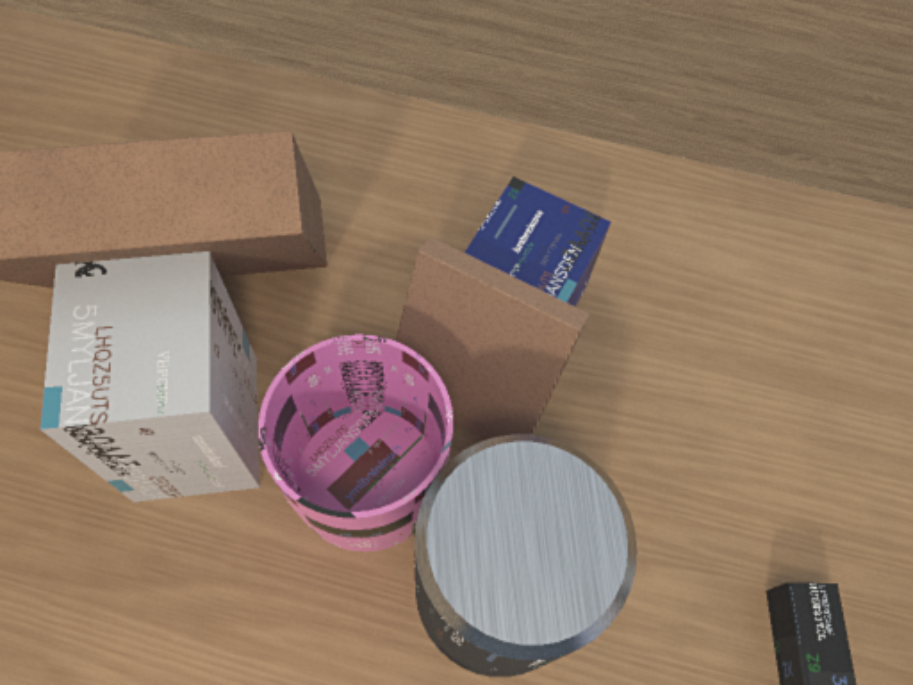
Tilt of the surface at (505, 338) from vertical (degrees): 23 degrees
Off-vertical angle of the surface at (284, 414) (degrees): 1 degree
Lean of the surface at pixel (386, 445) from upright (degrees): 90 degrees
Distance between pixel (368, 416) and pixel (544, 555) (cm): 15 centimetres
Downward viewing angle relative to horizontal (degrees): 64 degrees
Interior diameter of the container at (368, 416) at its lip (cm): 7 centimetres
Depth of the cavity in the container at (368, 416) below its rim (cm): 7 centimetres
